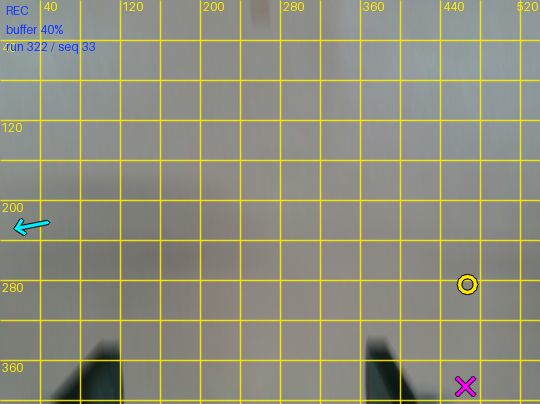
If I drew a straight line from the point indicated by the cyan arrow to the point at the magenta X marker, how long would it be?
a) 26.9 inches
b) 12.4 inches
a) 26.9 inches
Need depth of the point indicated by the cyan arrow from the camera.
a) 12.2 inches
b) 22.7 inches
b) 22.7 inches
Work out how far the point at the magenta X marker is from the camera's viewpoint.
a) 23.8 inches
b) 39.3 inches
a) 23.8 inches
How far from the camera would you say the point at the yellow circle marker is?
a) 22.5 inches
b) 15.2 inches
a) 22.5 inches
